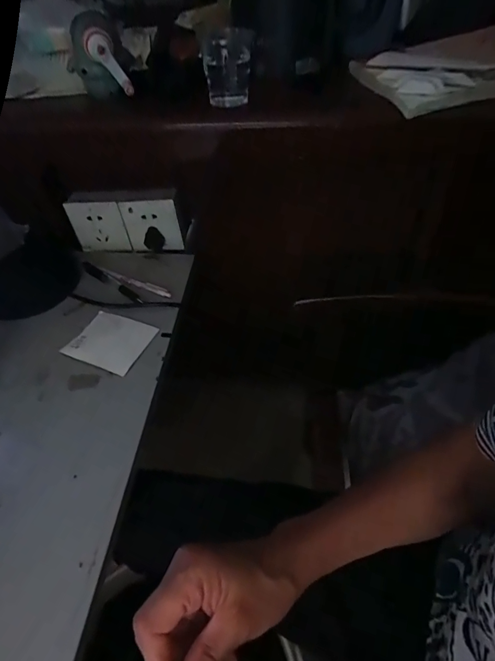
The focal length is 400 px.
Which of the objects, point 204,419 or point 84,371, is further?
point 204,419

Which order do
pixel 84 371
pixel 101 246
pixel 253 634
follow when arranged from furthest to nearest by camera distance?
pixel 101 246 > pixel 84 371 > pixel 253 634

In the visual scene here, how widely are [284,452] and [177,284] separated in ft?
1.33

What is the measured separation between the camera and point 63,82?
0.51 meters

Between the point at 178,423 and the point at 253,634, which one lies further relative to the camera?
the point at 178,423

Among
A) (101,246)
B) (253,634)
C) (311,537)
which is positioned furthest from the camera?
(101,246)

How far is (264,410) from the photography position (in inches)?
31.17

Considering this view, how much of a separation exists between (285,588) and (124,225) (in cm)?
55.1

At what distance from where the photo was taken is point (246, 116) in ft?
1.56

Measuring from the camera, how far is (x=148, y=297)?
0.57 metres

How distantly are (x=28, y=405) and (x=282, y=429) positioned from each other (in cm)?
47.3

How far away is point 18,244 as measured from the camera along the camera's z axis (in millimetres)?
639

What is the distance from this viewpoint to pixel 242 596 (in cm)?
25.0

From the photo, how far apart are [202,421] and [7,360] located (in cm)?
39.7

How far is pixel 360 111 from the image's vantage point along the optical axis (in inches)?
17.35

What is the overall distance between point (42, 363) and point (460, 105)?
559 mm

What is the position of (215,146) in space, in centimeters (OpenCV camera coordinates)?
(-4.0, -23.6, 51.3)

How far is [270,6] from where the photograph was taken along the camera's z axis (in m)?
0.48

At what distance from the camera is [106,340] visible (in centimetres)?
51.3

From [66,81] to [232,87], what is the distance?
0.718ft

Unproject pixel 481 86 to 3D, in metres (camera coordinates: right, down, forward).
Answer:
(0.250, -0.261, 0.428)

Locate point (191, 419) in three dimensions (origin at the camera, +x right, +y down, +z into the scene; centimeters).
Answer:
(-11.2, 17.9, 80.5)
